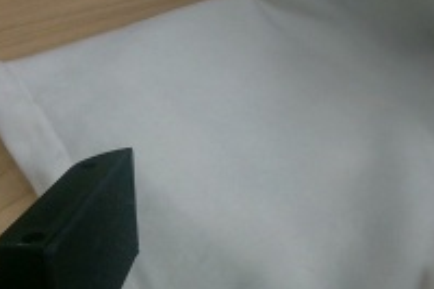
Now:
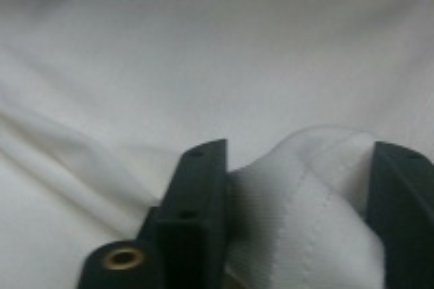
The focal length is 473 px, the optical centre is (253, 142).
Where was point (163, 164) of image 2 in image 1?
[318, 172]
